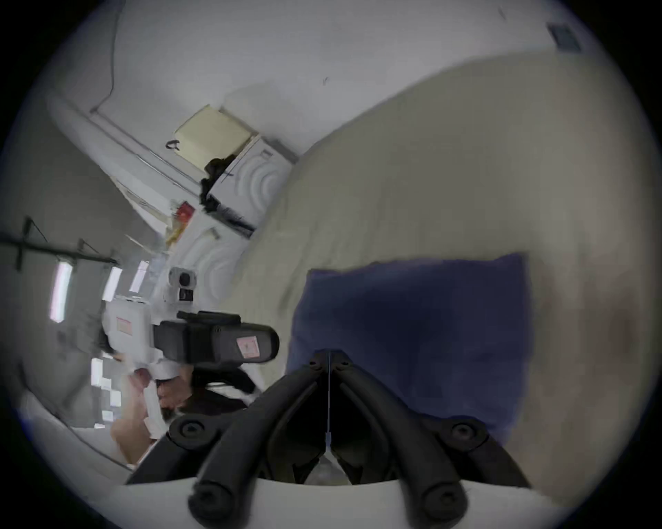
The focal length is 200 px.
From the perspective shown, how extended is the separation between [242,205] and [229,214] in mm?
92

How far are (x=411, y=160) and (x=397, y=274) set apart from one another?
0.177 metres

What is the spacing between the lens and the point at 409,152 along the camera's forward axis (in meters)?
0.257

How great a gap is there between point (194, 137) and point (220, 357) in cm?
140.9

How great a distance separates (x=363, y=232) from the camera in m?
0.270

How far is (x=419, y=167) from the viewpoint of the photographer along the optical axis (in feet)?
0.740

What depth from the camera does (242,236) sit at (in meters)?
1.013

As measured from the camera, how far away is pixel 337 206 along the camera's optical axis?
0.381 metres

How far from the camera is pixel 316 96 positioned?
887 mm

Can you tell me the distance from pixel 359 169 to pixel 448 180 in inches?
9.14

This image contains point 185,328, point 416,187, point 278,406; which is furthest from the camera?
point 416,187

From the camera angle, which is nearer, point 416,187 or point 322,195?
point 416,187

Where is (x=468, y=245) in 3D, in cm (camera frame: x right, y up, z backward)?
(11.5, 1.6, -13.8)

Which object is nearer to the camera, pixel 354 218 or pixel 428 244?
pixel 428 244

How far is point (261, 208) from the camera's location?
1072 mm

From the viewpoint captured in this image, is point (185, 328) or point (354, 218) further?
point (354, 218)

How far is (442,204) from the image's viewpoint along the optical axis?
175 millimetres

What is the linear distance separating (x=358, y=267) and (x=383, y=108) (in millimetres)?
545

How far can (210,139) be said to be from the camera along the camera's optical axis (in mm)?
947

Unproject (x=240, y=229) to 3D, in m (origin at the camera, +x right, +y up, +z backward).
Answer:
(-0.512, 0.201, -1.023)

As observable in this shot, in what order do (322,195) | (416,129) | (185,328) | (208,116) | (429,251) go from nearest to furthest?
(185,328)
(429,251)
(416,129)
(322,195)
(208,116)

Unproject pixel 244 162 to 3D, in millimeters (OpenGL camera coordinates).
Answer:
(-520, 615, -1004)

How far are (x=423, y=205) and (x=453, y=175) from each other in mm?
51
